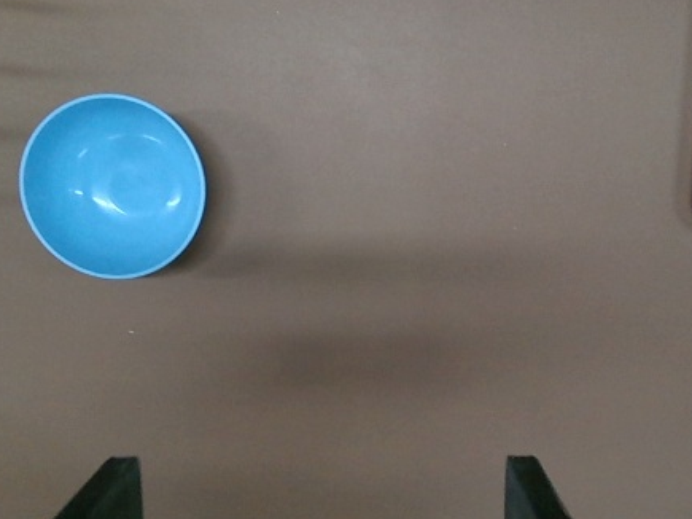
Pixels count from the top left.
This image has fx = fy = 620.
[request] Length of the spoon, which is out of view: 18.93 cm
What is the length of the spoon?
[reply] 18.93 cm
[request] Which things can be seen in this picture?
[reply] A blue bowl on a brown surface, with two dark gripper fingers at the bottom edge.
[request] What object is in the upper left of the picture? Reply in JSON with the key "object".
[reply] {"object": "bowl"}
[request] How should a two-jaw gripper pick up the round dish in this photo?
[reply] Pinch it by the rim
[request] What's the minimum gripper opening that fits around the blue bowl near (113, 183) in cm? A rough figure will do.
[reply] Looks like 13 cm.
